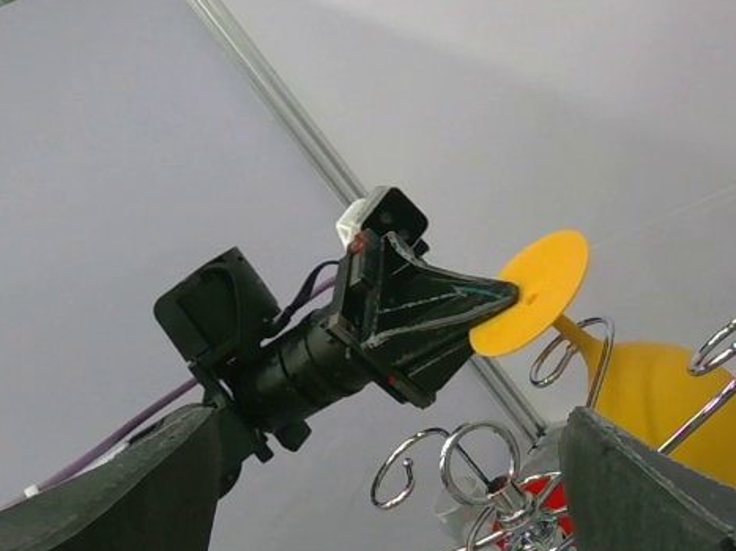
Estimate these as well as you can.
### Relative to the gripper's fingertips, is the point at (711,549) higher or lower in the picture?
Lower.

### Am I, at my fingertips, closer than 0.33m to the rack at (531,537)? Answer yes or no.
Yes.

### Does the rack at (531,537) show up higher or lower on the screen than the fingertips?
Lower.

